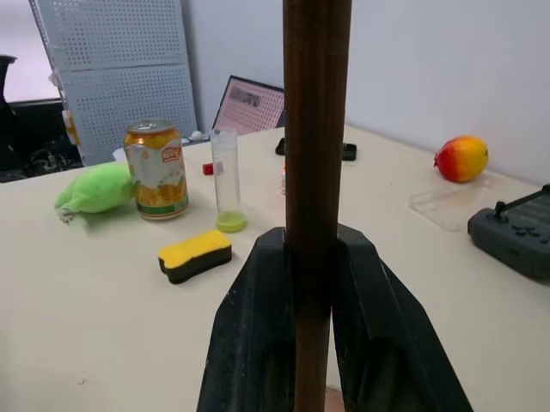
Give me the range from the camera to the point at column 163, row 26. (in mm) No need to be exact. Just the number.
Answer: 1225
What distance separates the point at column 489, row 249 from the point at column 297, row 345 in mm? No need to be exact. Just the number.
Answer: 347
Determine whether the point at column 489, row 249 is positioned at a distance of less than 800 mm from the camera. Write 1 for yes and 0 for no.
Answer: 1
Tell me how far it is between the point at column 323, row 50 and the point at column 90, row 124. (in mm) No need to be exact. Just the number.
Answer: 1393
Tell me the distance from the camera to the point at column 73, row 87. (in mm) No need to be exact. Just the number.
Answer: 1174
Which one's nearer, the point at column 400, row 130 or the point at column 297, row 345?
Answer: point at column 297, row 345
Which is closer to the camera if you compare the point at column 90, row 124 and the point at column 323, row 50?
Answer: point at column 323, row 50
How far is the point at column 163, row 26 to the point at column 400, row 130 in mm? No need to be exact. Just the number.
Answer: 992
